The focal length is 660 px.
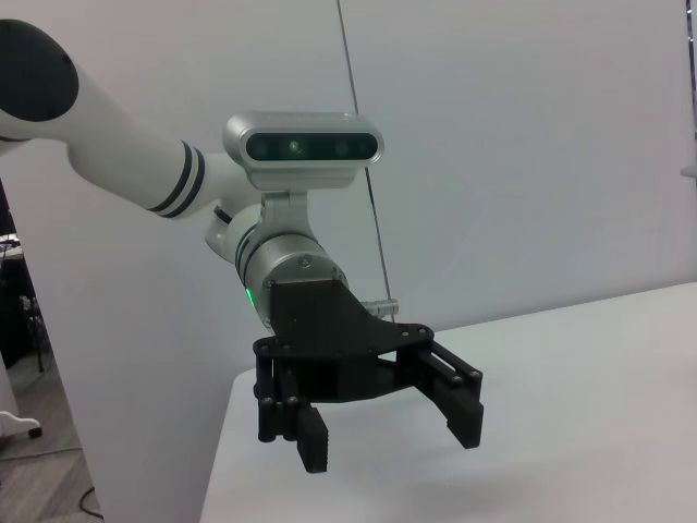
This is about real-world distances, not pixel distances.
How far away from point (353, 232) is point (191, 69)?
0.26 m

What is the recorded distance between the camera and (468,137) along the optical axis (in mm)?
777

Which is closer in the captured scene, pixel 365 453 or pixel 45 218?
pixel 365 453

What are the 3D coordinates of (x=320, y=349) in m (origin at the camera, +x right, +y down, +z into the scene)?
(-0.018, 0.045, 0.346)

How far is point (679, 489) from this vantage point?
0.42 metres

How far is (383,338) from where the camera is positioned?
358 mm

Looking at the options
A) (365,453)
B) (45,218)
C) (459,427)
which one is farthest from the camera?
(45,218)

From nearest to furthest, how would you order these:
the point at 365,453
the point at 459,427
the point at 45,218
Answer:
1. the point at 459,427
2. the point at 365,453
3. the point at 45,218

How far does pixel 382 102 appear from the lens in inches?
30.31

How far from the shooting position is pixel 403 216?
0.80 m

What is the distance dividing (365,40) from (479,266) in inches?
11.75

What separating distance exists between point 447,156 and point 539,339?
0.24 meters

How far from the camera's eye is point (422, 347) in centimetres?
36.9

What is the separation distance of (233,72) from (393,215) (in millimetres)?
246

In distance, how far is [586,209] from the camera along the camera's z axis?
795 mm

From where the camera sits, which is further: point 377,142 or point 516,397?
point 516,397

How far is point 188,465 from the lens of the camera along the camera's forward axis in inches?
32.58

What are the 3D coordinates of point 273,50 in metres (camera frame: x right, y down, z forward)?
(-0.092, -0.240, 0.748)

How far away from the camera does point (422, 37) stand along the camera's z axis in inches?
29.73

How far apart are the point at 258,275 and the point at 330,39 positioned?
0.44 metres

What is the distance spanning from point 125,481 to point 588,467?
591 mm

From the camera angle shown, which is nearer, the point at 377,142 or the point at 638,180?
the point at 377,142

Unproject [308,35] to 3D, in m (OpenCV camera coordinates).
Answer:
(-0.053, -0.258, 0.751)
